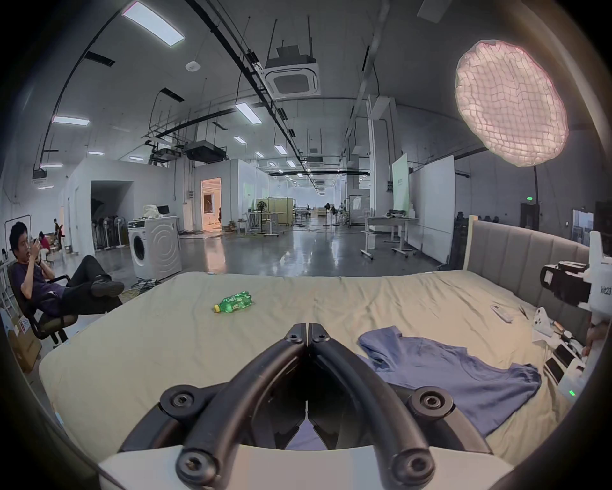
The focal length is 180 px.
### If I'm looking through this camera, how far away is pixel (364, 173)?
About 664.3 cm.

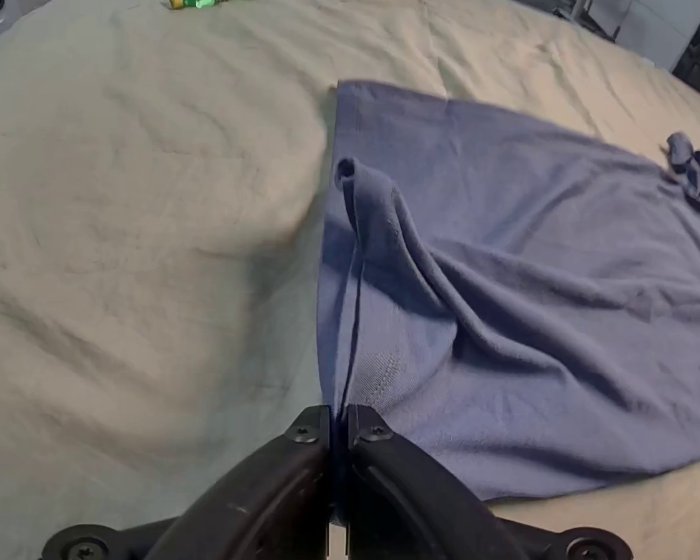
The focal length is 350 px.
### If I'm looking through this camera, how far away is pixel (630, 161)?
About 30.2 cm.

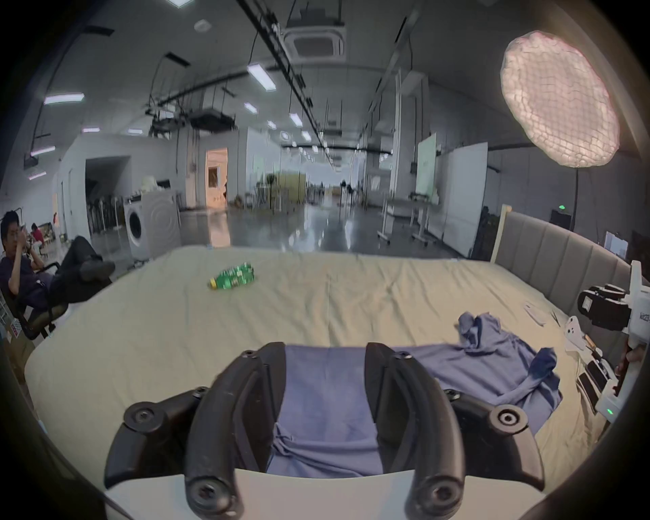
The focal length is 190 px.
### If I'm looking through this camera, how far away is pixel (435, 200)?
About 318.9 cm.

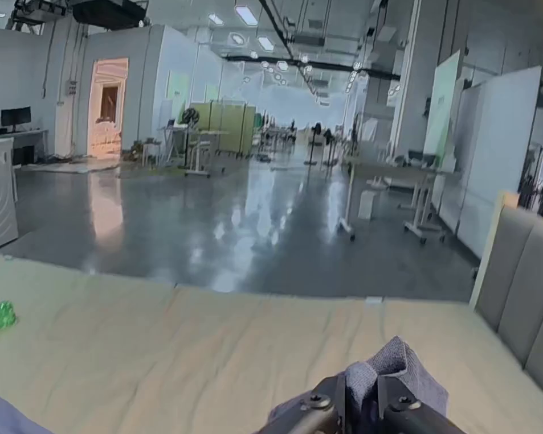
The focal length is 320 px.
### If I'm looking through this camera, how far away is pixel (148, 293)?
About 93.0 cm.

